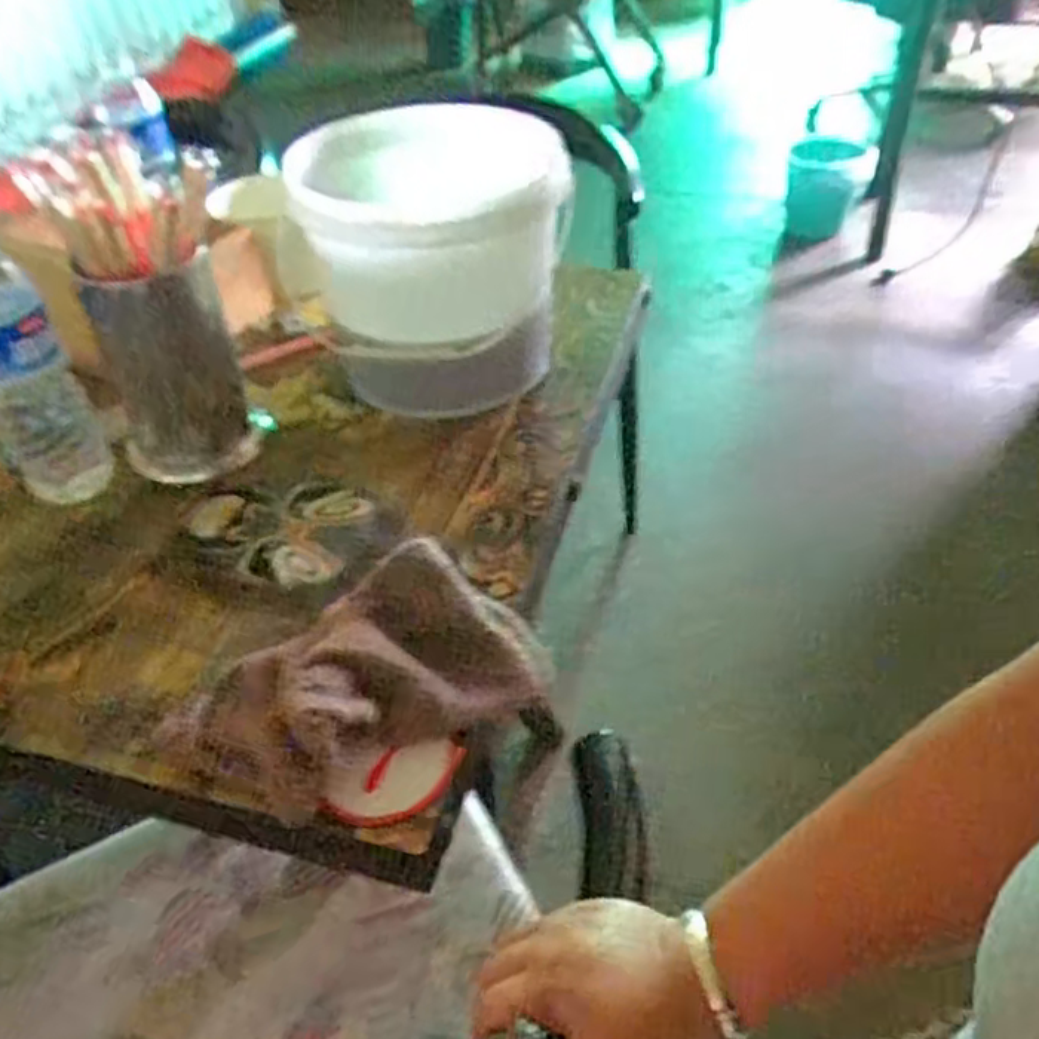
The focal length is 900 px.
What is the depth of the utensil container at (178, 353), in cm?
73.9
